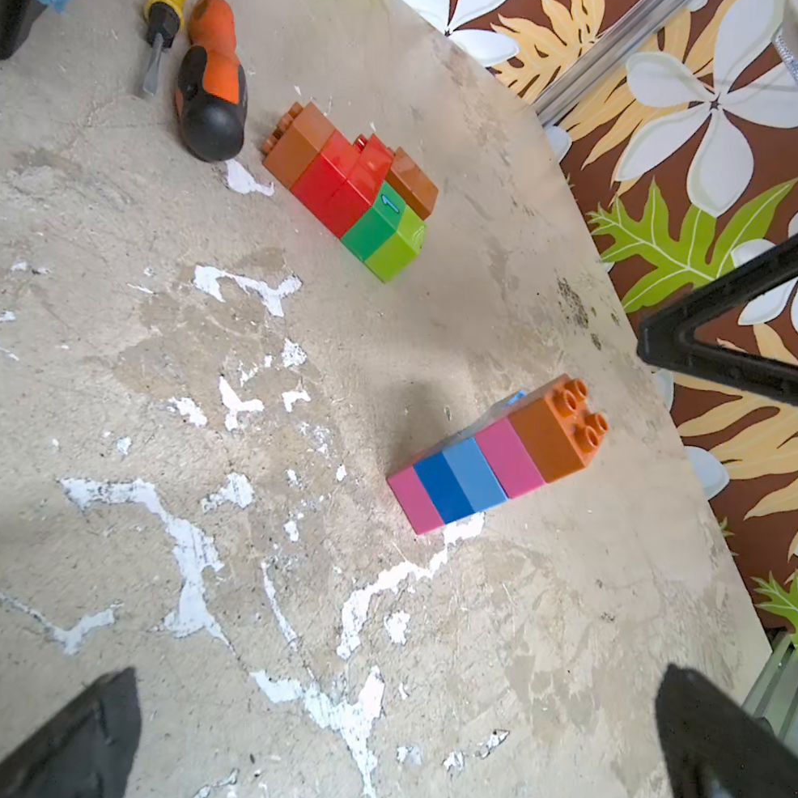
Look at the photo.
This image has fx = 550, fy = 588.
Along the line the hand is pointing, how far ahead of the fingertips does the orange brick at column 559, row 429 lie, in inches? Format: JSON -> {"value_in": 4.9}
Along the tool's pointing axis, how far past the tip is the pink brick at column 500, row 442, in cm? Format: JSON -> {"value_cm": 13.6}
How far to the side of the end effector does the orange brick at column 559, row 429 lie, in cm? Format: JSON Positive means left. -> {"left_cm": -6.1}
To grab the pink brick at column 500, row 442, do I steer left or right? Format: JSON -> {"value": "right"}
